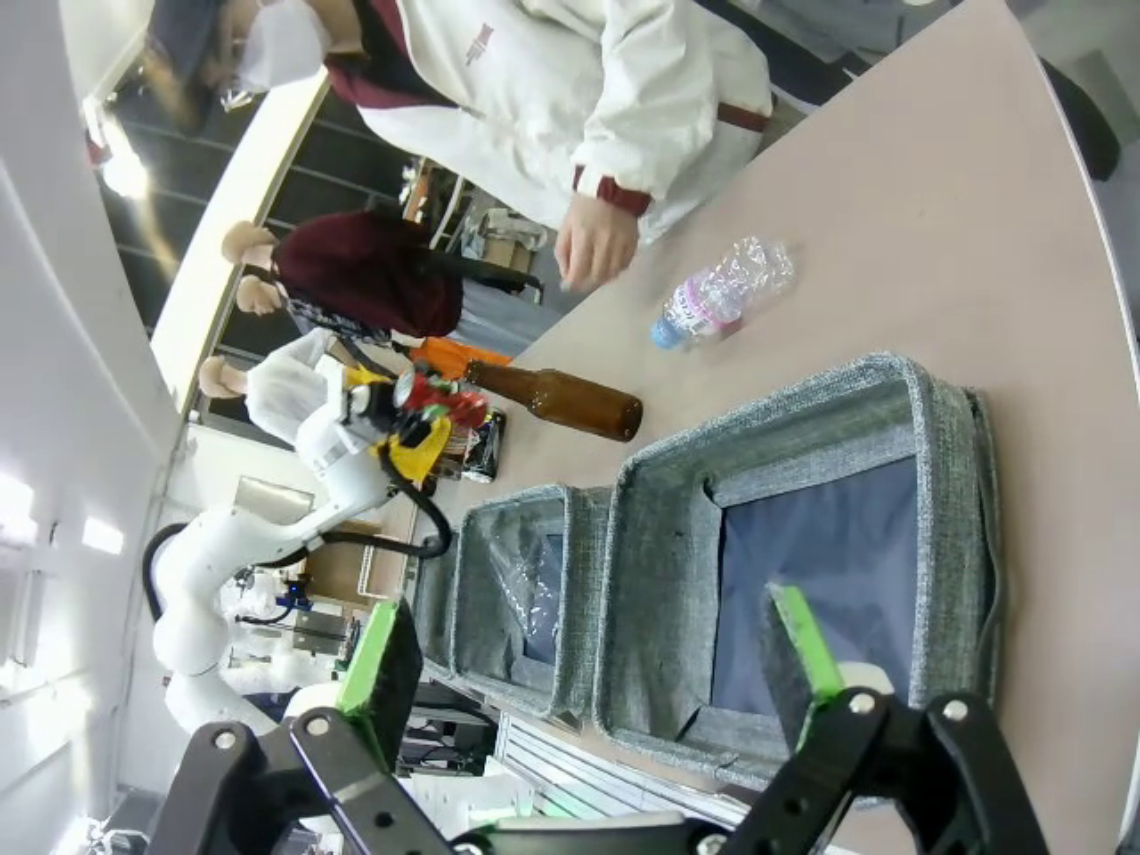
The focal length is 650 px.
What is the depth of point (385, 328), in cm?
237.5
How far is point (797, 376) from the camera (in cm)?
48.4
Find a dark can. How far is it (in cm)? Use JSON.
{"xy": [481, 462], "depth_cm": 110.5}
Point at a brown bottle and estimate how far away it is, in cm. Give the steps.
Position in the image: (563, 399)
Opposite edges: (467, 367), (638, 424)
Span in the image = √((638 - 467)² + (424 - 367)²) = 180 px
Physical span ≈ 19.0 cm
Distance = focal length × physical span / span in the image = 650 × 19.0 / 180 = 68.6 cm
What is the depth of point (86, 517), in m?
3.218
